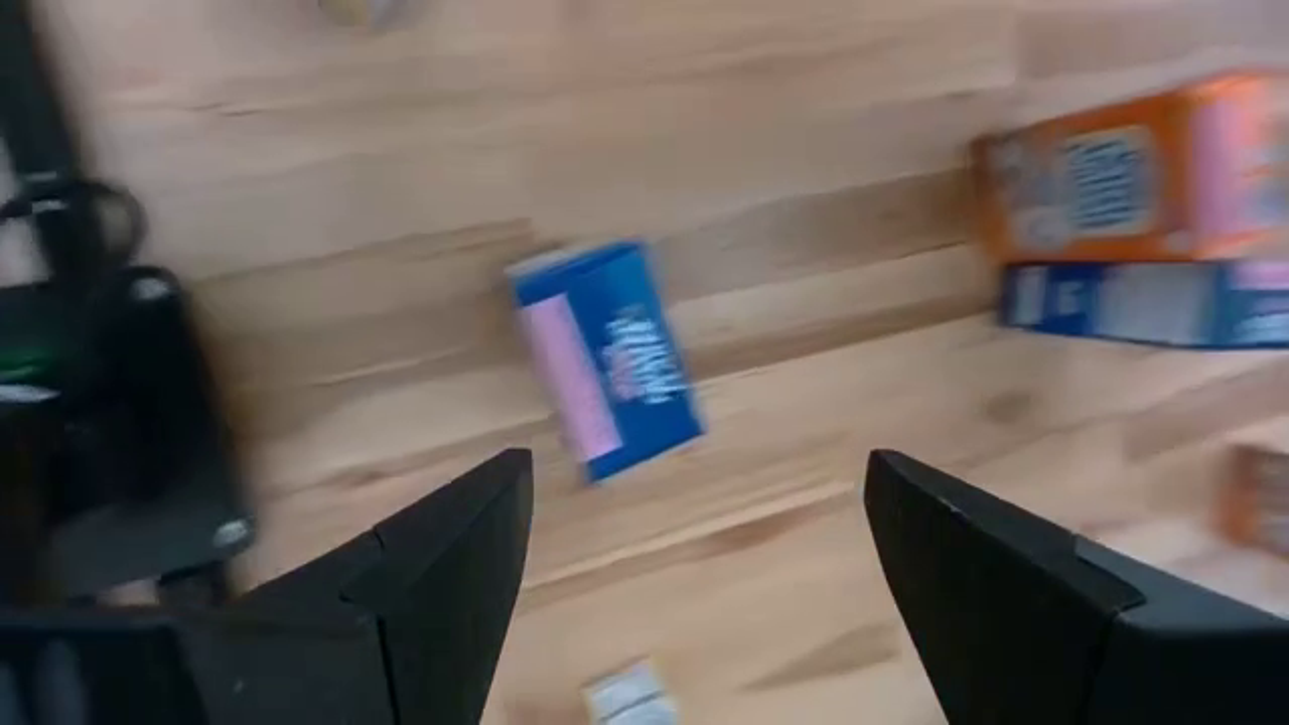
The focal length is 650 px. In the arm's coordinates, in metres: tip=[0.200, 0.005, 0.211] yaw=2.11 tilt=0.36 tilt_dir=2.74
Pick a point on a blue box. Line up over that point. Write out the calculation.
Blue box: pixel (601, 341)
Where the gripper would land: (583, 382)
Offset right in the image ≈ 0.005 m
Offset up in the image ≈ 0.013 m
Image right, in the arm's axes = (cos(yaw), sin(yaw)) = (cos(2.11), sin(2.11)) = (-0.513, 0.858)
Image up, in the arm's axes = (-sin(yaw), cos(yaw)) = (-0.858, -0.513)
Move = offset right * image right + offset up * image up = 0.005 * (-0.513, 0.858) + 0.013 * (-0.858, -0.513) = (-0.014, -0.002) m
Target = tip + move = (0.200, 0.005) + (-0.014, -0.002) = (0.186, 0.003) m
Length of the move = sqrt((-0.014)^2 + (-0.002)^2) = 0.014 m
Lined up to begin with (within 0.02 m)? 0.014 < 0.02, so yes
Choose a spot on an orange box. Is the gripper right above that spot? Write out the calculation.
Orange box: pixel (1130, 182)
Where the gripper would land: (583, 382)
Offset right in the image ≈ 0.261 m
Offset up in the image ≈ 0.077 m
Image right, in the arm's axes = (cos(yaw), sin(yaw)) = (cos(2.11), sin(2.11)) = (-0.513, 0.858)
Image up, in the arm's axes = (-sin(yaw), cos(yaw)) = (-0.858, -0.513)
Move = offset right * image right + offset up * image up = 0.261 * (-0.513, 0.858) + 0.077 * (-0.858, -0.513) = (-0.200, 0.184) m
Target = tip + move = (0.200, 0.005) + (-0.200, 0.184) = (0.000, 0.189) m
Length of the move = sqrt((-0.200)^2 + 0.184^2) = 0.272 m
Lined up (within 0.02 m)? 0.272 >= 0.02, so no
